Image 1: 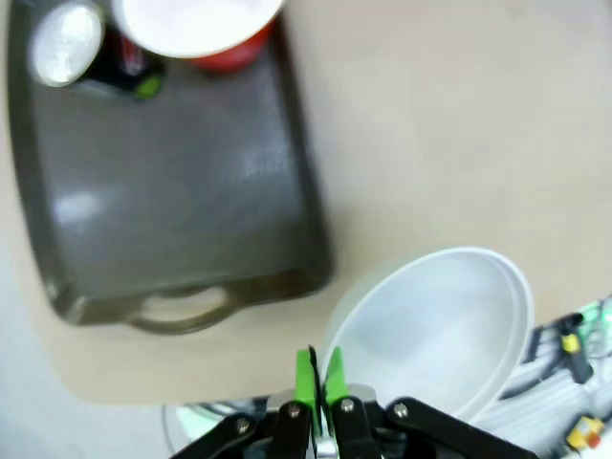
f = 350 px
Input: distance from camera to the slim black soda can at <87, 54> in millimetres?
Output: 132 millimetres
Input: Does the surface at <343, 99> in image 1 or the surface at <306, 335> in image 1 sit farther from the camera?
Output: The surface at <306, 335> in image 1
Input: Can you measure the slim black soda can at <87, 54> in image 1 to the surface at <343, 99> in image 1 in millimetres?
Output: 192 millimetres
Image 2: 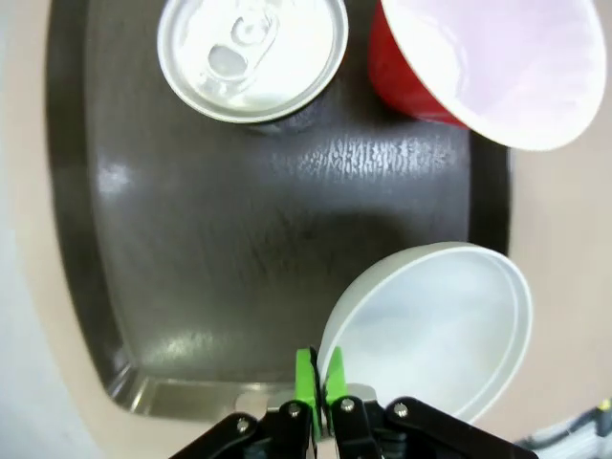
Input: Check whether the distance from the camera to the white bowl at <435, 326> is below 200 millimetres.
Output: Yes
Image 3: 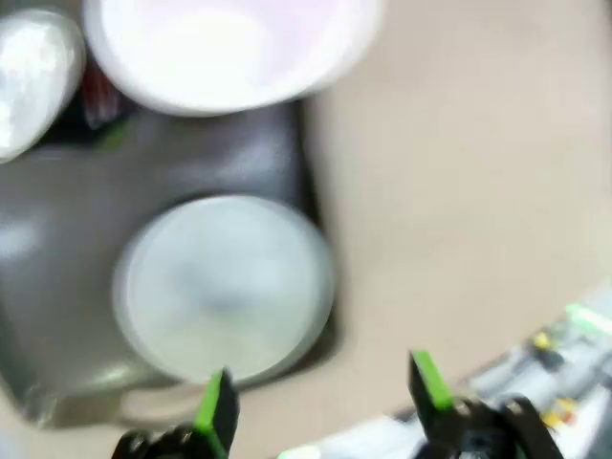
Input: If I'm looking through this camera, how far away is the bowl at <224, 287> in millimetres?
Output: 234 millimetres
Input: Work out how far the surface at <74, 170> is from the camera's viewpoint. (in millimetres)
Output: 180 millimetres
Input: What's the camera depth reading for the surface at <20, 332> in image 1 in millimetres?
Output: 272 millimetres
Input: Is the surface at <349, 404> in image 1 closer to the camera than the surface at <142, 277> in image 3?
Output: Yes
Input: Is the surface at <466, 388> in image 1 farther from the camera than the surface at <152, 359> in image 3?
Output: No
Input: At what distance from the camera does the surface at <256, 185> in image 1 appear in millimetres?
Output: 268 millimetres
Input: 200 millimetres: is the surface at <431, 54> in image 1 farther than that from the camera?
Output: Yes
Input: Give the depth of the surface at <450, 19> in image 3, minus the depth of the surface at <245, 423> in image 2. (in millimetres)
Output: 145 millimetres
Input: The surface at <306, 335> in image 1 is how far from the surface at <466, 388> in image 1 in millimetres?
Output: 176 millimetres
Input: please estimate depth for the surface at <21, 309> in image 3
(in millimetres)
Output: 184 millimetres
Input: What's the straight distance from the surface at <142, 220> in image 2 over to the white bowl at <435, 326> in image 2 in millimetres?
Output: 176 millimetres
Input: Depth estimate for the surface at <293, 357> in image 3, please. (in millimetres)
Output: 266 millimetres
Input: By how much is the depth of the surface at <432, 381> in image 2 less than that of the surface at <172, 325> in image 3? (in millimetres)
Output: 70 millimetres
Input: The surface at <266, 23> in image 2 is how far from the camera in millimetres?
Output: 170 millimetres
